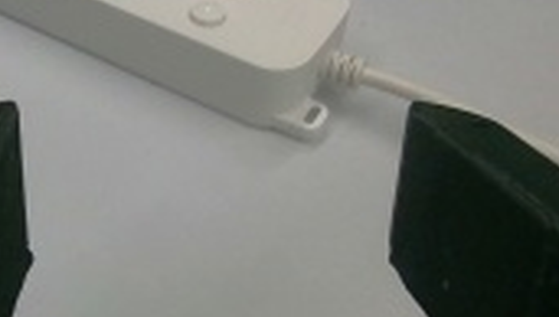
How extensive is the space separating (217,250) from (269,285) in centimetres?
2.3

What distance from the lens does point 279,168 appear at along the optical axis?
0.282 metres

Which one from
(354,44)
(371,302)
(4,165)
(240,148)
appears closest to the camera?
(4,165)

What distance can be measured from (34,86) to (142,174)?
6.8 cm

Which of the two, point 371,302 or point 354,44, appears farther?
point 354,44

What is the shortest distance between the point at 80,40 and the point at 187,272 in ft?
0.406

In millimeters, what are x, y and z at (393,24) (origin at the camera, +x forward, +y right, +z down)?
(352, 52, -63)

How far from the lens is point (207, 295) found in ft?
0.783

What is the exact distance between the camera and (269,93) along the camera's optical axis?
282 mm

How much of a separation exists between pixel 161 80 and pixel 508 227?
22.8 centimetres

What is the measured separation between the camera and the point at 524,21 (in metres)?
0.365

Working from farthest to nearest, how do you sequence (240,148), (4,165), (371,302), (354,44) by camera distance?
(354,44) > (240,148) > (371,302) > (4,165)

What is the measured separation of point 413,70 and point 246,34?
0.283 feet

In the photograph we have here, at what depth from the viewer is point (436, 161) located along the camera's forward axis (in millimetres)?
103

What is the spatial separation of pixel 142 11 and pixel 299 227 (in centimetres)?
10.7

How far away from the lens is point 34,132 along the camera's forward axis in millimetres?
276

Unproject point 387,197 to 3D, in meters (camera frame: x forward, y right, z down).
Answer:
(0.279, 0.039, 0.015)

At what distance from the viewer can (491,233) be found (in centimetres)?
9.1

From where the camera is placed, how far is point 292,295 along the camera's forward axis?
0.799 ft

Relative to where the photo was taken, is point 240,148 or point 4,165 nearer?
point 4,165

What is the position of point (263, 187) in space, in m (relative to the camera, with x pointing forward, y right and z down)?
(0.274, -0.007, 0.011)

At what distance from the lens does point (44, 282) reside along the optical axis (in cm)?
23.2
